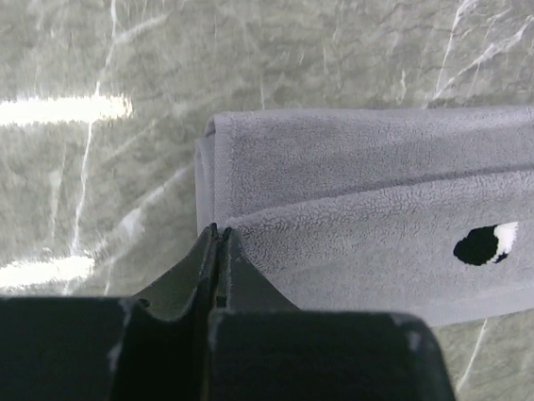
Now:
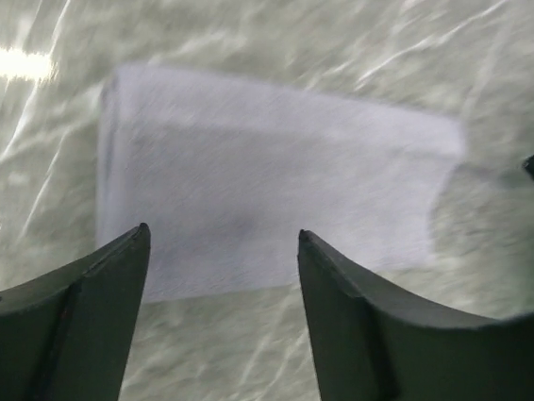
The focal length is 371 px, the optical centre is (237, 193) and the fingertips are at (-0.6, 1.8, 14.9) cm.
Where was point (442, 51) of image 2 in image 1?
[519, 49]
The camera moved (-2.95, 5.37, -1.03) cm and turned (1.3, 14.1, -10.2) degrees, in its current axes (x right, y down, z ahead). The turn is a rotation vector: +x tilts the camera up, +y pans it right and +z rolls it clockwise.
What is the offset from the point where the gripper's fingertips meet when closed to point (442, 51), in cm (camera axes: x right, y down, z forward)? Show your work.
In image 1: (519, 49)
Lens distortion: small
With the camera's turn undone = (519, 49) rotated by (-1.3, -14.1, 10.2) degrees = (411, 115)
Parallax in y = 115 - 51 = 64 px
Pixels from centre = 115 - 193 = -78 px
Depth = (focal length * move down - pixels from centre * move ahead) / parallax = (371 * 5.37 - (-78) * (-1.03)) / 64 = (1992.27 - 80.34) / 64 = 1911.93 / 64 = 29.9 cm
Right of the camera ≈ 16.9 cm
Down from the camera ≈ -11.5 cm
From the fingertips = (right, down, depth) - fingertips = (16.9, -11.5, 29.9) - (-0.6, 1.8, 14.9) = (17.5, -13.3, 15.0) cm
Would the fingertips close on that exact spot? no
